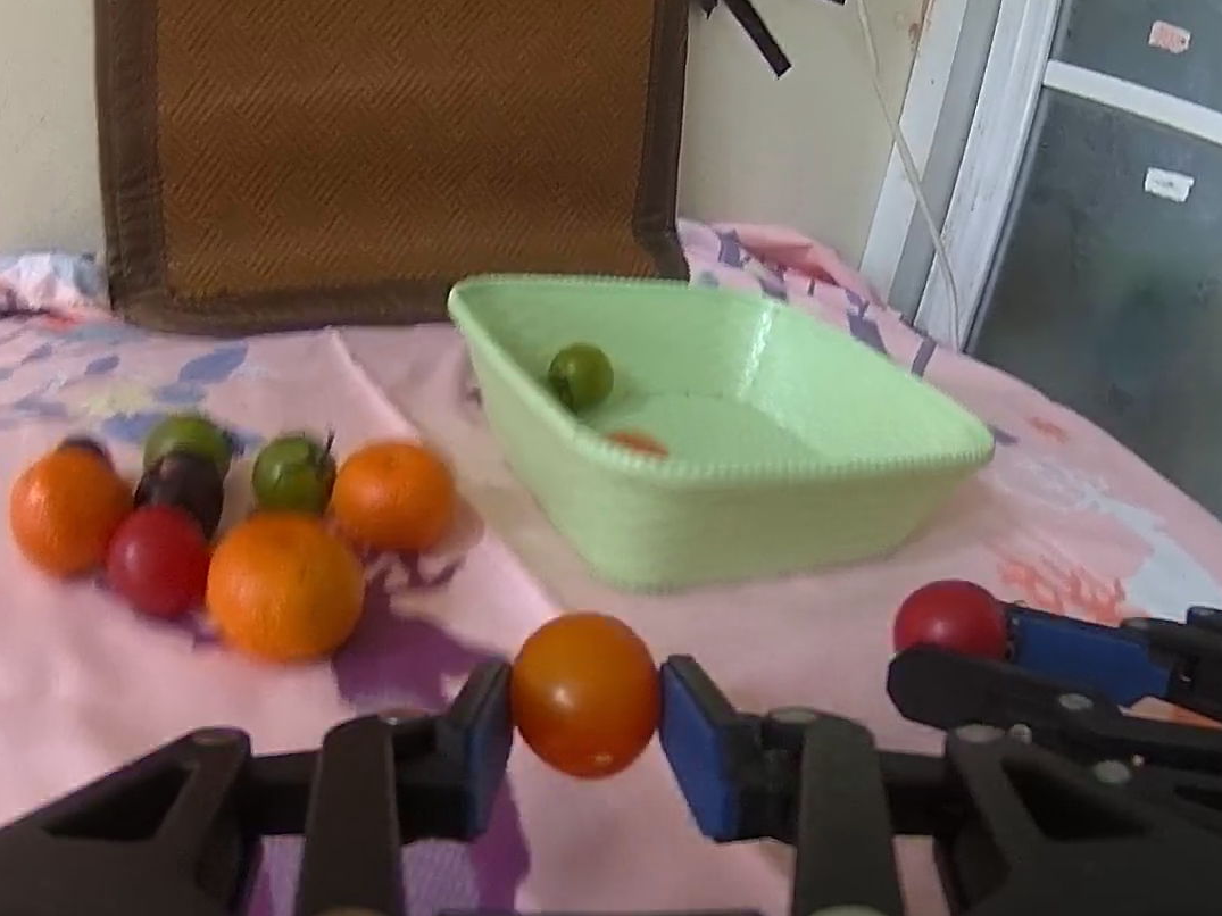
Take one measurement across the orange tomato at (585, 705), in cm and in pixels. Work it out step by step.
True size: about 2.9 cm
Opposite edges: (585, 613), (585, 780)
Size in pixels = 780 - 613 = 167 px
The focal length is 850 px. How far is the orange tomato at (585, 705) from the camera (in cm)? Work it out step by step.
Distance = focal length * true size / size in pixels = 850 * 2.9 / 167 = 14.8 cm
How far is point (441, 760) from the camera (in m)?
0.10
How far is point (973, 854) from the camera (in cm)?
7.7
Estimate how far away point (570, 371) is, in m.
0.34
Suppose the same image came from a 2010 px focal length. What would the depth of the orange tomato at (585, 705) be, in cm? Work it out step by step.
Distance = focal length * true size / size in pixels = 2010 * 2.9 / 167 = 34.9 cm
